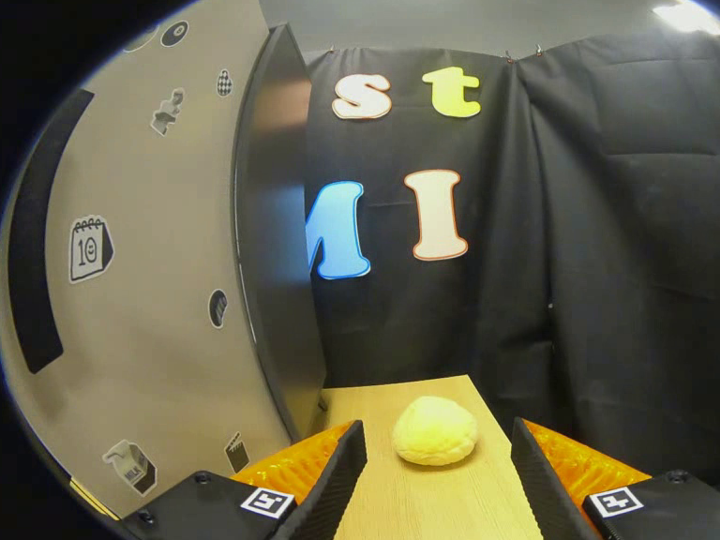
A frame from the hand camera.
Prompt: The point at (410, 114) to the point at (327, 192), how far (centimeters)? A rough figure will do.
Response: About 40 cm

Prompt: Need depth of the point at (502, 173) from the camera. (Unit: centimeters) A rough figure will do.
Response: About 81 cm

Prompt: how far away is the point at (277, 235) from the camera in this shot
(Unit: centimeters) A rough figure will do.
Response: About 49 cm

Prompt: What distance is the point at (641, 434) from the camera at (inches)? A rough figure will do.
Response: About 16 in

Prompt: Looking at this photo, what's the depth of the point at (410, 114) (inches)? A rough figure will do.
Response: About 33 in

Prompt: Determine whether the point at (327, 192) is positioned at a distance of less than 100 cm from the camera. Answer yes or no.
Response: Yes

